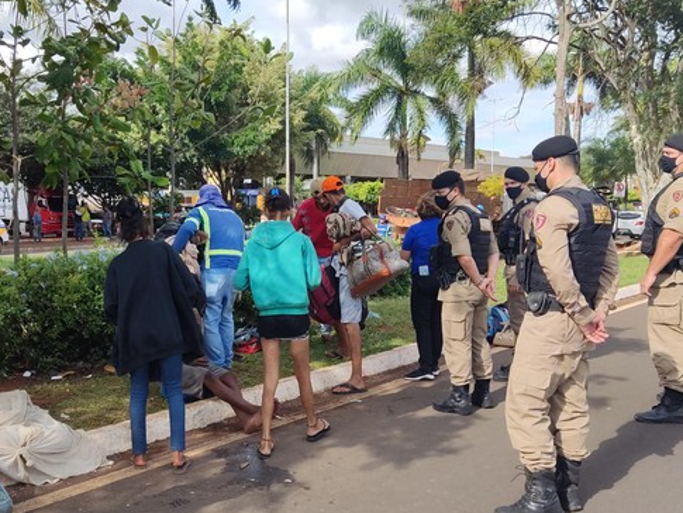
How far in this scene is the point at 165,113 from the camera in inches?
353

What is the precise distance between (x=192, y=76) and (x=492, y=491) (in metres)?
4.75

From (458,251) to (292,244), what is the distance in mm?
1369

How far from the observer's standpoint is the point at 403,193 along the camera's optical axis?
2518 cm

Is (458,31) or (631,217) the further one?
(631,217)

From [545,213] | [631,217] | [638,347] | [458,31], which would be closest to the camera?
[545,213]

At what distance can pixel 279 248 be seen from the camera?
15.1 ft

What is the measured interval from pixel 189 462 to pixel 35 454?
3.14ft

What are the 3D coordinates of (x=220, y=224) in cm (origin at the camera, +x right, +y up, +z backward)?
(-101, 26, -572)

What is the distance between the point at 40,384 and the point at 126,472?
6.19ft

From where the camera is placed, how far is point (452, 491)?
13.2ft

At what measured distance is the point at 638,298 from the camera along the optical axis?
12.1 meters

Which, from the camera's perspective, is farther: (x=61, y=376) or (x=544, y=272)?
(x=61, y=376)

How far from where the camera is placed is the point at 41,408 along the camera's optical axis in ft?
16.4

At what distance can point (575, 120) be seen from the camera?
29.8 m

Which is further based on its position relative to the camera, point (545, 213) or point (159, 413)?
point (159, 413)

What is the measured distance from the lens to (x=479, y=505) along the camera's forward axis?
3.83 metres

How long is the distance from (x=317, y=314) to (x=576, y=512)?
335cm

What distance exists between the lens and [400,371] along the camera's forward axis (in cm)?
698

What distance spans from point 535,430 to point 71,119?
426cm

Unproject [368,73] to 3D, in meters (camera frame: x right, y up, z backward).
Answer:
(1.17, 8.33, -32.21)

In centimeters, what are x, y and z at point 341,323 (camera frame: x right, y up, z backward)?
(-1, -62, -643)

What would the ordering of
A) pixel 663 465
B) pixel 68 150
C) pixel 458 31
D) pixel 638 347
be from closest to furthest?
pixel 663 465
pixel 68 150
pixel 638 347
pixel 458 31
